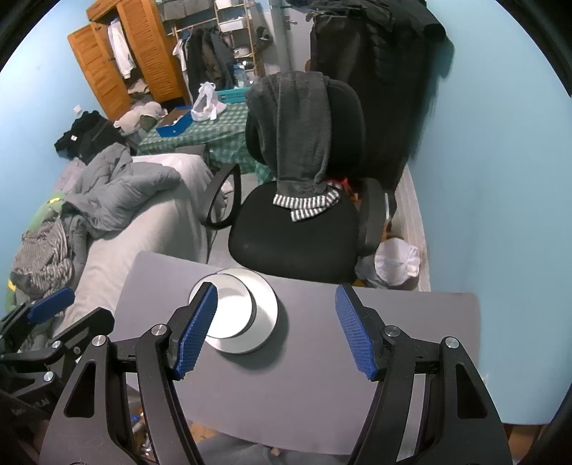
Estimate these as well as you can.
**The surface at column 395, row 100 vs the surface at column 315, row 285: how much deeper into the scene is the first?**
229 mm.

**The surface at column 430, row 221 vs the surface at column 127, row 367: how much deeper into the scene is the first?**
655 mm.

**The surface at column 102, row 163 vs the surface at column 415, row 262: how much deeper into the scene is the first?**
332 mm.

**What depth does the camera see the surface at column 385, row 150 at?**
925 mm.

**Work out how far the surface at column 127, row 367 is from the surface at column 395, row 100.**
1006 mm.

